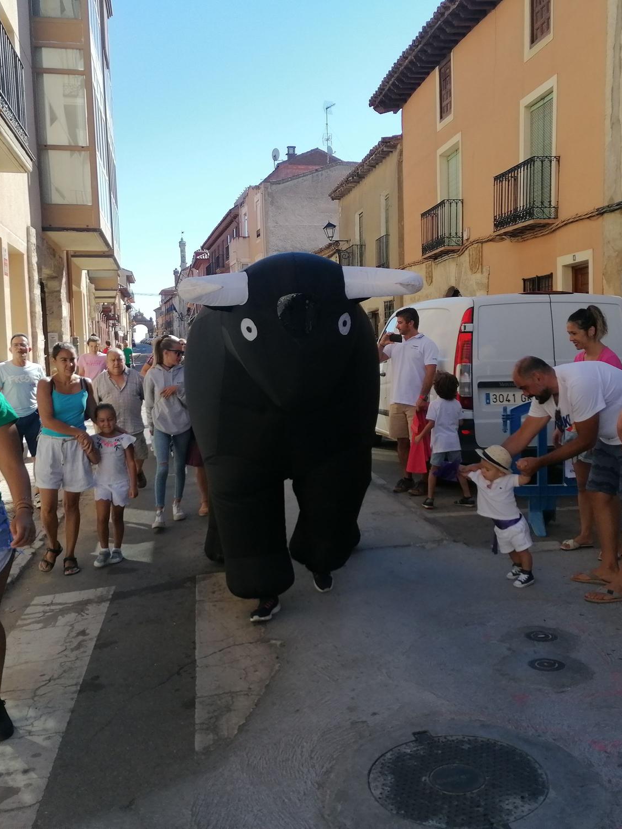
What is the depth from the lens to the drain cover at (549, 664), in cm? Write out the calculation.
Edges: (528, 665), (565, 665)
Physical size across the view ≈ 17.4 cm
Size in the image = 565 - 528 = 37 px
Focal length ≈ 780 px
Distance from the camera = focal length × physical size / size in the image = 780 × 17.4 / 37 = 366.8 cm
